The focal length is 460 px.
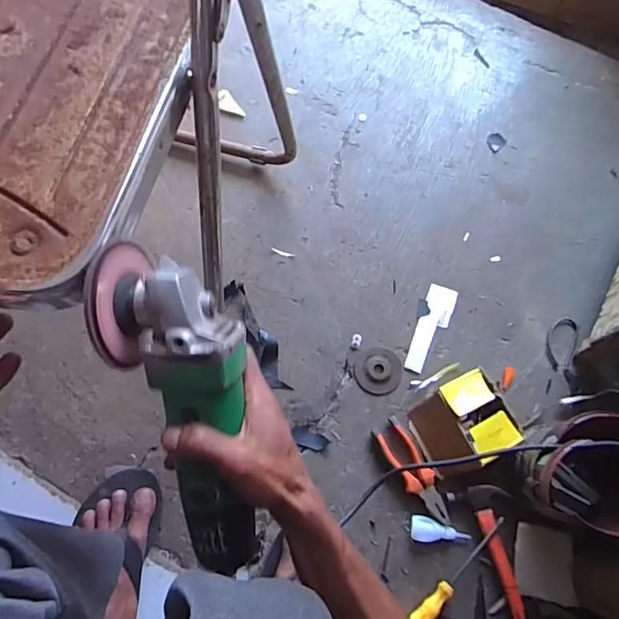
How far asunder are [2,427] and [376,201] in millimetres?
694

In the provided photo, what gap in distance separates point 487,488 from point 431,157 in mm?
570

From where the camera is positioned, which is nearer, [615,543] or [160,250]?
[615,543]

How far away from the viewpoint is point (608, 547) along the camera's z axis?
55.6 cm

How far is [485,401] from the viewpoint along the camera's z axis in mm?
653

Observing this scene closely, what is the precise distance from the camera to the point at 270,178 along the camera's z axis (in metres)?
0.831

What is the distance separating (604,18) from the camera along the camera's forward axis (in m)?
1.049

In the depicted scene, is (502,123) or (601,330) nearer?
(601,330)

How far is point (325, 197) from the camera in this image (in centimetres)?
81.6

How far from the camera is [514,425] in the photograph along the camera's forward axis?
65.6 centimetres

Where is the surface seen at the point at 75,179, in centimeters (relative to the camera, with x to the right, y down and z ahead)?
(-17.8, -9.9, 35.1)

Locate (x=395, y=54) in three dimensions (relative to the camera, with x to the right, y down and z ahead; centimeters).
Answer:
(17.2, -51.1, 91.8)

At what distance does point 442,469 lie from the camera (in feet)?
2.180

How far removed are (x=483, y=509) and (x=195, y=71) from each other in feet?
2.139

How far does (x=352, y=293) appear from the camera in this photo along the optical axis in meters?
0.763

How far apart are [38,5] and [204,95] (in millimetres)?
172

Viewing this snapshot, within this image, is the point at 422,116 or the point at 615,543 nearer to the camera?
the point at 615,543

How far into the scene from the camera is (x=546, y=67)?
911mm

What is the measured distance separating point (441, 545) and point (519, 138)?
0.716 m

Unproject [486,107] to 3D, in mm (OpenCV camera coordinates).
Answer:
(339, -387, 879)

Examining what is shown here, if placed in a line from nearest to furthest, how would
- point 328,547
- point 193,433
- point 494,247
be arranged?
point 193,433
point 328,547
point 494,247

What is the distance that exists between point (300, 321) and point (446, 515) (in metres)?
0.356

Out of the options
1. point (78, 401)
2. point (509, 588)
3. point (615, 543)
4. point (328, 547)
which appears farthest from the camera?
point (78, 401)
